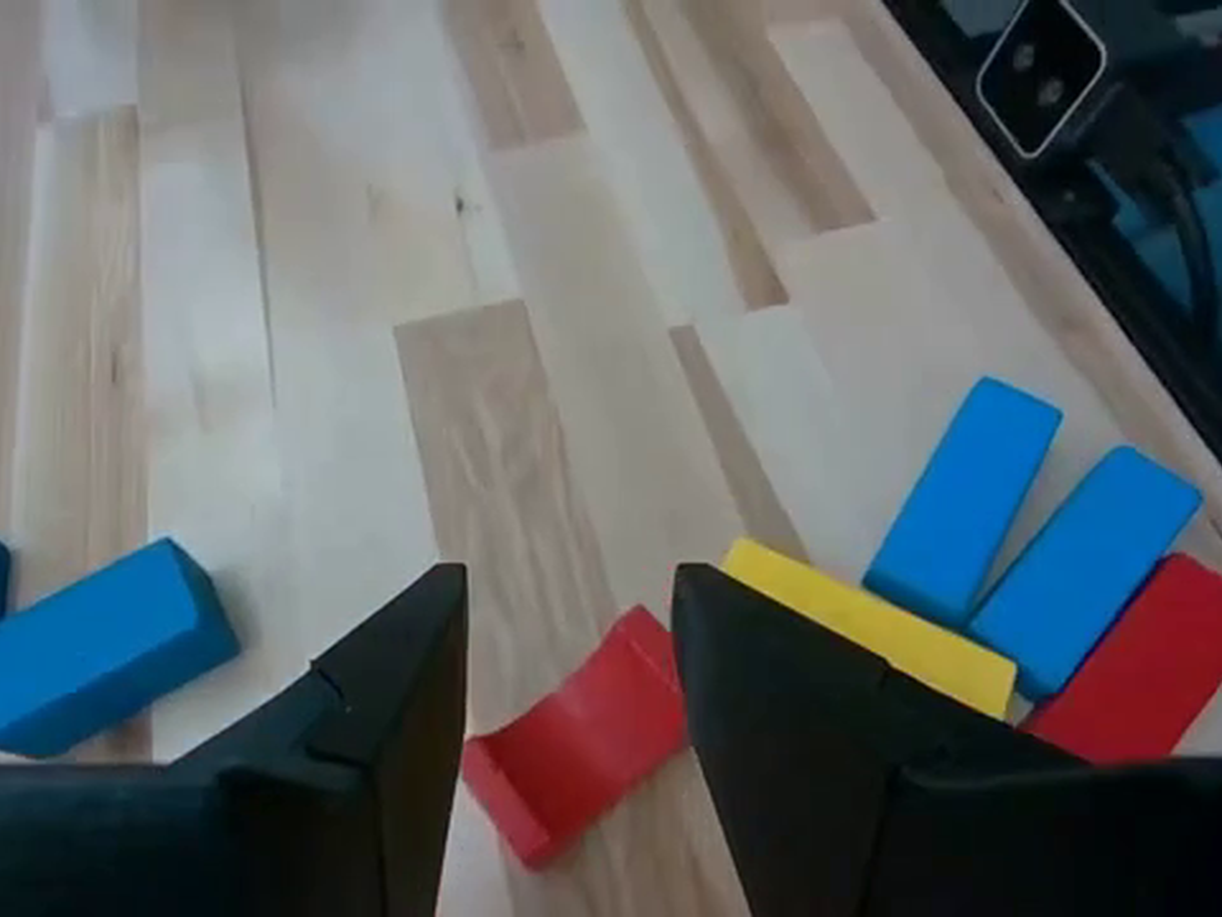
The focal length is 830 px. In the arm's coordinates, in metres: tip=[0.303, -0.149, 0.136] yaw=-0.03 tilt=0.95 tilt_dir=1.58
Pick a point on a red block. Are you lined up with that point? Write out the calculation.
Red block: pixel (579, 734)
Going straight down, the gripper lands at: (560, 797)
Gap right in the picture: about 0.006 m
Gap up in the picture: about 0.016 m
Picture right, in the arm's axes = (cos(yaw), sin(yaw)) = (cos(-0.03), sin(-0.03)) = (1.000, -0.030)
Picture up, in the arm's axes = (-sin(yaw), cos(yaw)) = (0.030, 1.000)
Move = gap right * picture right + gap up * picture up = 0.006 * (1.000, -0.030) + 0.016 * (0.030, 1.000) = (0.006, 0.016) m
New position = tip + move = (0.303, -0.149) + (0.006, 0.016) = (0.309, -0.133) m
Length of the move = sqrt(0.006^2 + 0.016^2) = 0.017 m
Lined up (within 0.02 m)? 0.017 < 0.02, so yes
